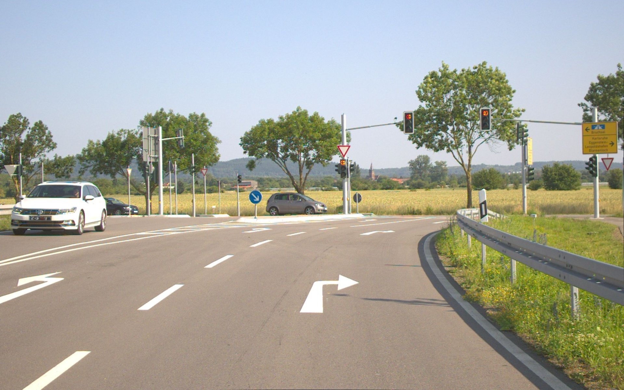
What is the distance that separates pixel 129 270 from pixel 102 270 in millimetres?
453

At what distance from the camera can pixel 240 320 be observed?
38.5ft

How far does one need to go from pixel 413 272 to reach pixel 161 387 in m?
10.5

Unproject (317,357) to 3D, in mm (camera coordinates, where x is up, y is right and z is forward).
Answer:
(-1397, 64, 9376)

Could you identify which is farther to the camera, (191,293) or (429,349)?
(191,293)

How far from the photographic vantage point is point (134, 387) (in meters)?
7.97

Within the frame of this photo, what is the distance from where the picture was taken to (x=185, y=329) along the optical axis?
1098 centimetres

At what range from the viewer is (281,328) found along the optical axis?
1115 centimetres

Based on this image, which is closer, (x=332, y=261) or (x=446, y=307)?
(x=446, y=307)

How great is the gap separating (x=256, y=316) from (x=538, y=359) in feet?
12.2

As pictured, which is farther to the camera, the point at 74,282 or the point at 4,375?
the point at 74,282

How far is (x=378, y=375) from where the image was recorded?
8.51 metres

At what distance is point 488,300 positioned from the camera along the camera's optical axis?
13544mm

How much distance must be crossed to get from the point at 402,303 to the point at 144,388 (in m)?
5.89

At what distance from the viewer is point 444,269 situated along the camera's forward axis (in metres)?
18.8

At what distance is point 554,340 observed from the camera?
10.1 meters

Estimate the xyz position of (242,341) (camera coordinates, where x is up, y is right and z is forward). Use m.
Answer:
(-1.37, -0.62, 10.25)

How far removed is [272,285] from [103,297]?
262 cm

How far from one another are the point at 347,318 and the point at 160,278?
542cm

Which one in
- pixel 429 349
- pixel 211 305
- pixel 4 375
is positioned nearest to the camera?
pixel 4 375

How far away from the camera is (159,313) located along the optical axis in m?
12.3

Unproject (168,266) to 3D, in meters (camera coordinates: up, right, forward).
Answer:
(-1.26, -2.37, 18.71)

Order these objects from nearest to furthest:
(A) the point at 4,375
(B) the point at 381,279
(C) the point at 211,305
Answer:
1. (A) the point at 4,375
2. (C) the point at 211,305
3. (B) the point at 381,279
